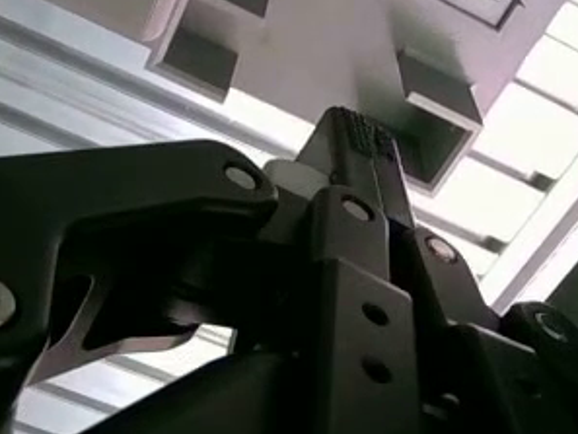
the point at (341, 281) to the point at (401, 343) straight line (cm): 1.1
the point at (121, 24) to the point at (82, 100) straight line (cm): 18.1
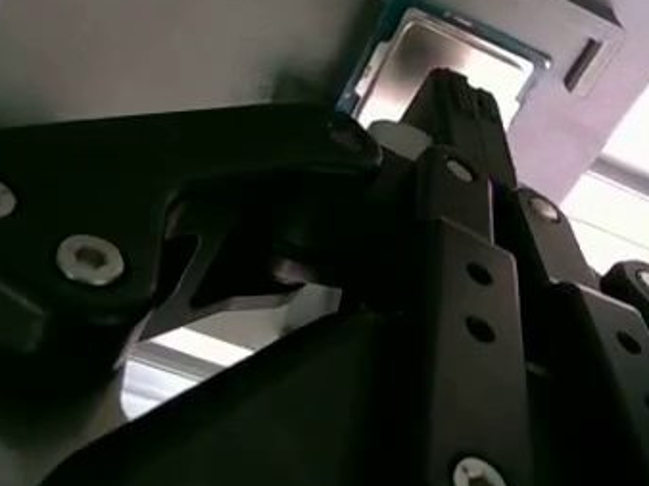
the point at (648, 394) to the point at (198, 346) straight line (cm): 17.6
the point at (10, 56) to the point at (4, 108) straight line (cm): 1.4
